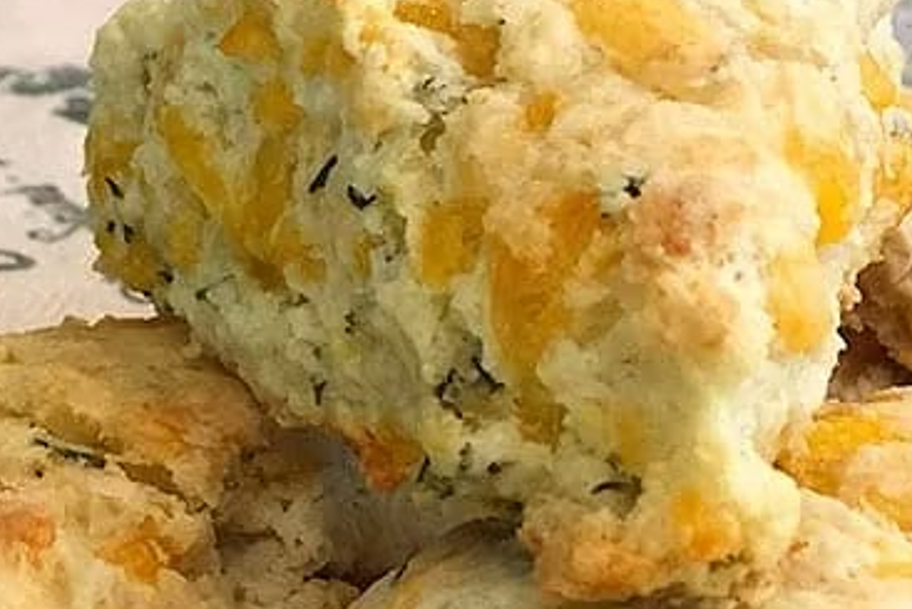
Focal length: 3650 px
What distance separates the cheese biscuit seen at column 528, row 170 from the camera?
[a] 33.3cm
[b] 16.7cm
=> a
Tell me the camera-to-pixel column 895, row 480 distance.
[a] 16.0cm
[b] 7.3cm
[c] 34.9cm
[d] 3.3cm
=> c
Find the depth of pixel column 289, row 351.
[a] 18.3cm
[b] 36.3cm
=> b
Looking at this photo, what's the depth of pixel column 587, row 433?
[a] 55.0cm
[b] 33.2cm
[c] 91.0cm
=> b
